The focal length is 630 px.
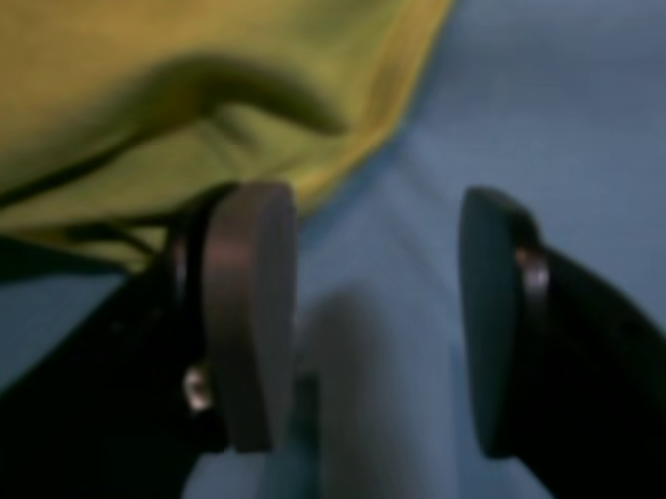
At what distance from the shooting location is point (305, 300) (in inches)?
5.95

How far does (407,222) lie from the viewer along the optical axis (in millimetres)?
150

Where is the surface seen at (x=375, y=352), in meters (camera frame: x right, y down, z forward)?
(0.010, 0.024, 0.143)

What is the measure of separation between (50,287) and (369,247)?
0.085 meters

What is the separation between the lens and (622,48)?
14.8 centimetres

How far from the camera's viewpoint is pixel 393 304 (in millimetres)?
145

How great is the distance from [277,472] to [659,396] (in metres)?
0.096

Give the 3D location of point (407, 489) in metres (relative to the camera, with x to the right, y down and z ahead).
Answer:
(0.016, 0.051, 0.131)

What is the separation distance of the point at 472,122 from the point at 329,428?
0.081m

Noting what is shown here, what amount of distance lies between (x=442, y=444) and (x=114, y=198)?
89mm

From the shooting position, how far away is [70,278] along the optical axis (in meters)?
0.165

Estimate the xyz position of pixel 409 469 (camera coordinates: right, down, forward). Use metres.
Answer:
(0.017, 0.047, 0.132)

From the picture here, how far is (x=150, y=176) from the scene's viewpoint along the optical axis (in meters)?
0.139

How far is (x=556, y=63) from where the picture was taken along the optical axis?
152 millimetres

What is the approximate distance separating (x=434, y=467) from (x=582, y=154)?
0.258ft

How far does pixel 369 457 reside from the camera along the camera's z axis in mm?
135

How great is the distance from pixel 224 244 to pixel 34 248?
11.2cm

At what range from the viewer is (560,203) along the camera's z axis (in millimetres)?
141
